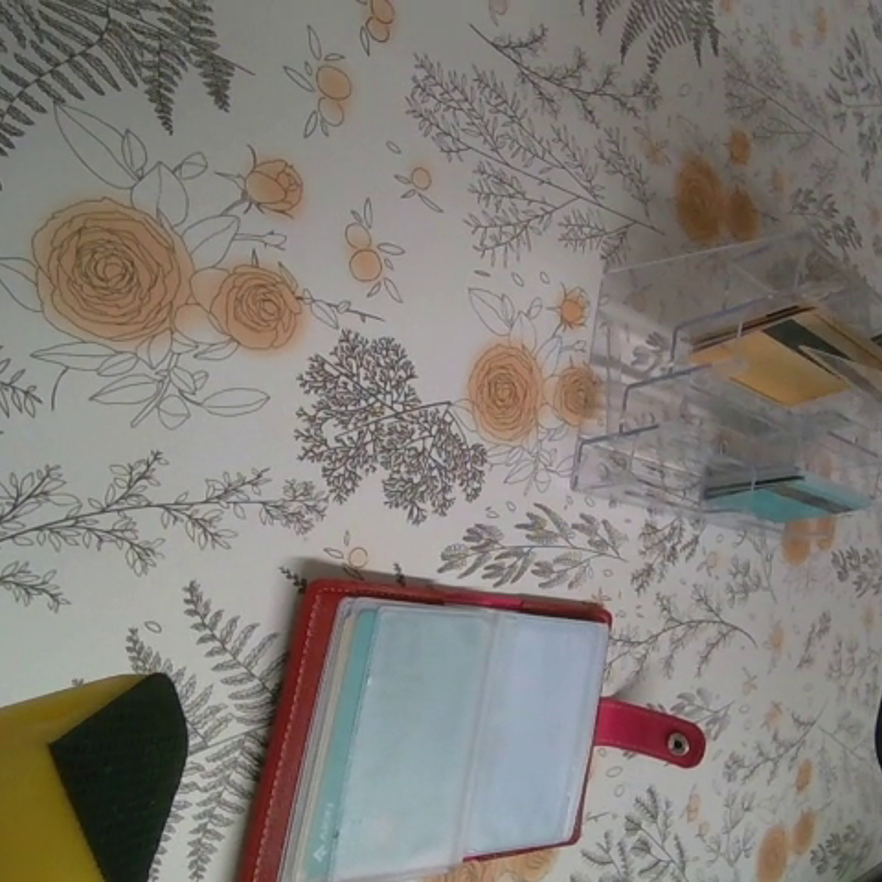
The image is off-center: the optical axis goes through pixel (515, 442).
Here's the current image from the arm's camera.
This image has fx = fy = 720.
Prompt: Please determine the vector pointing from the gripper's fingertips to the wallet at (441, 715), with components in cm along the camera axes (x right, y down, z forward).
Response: [-2.9, 6.6, 16.9]

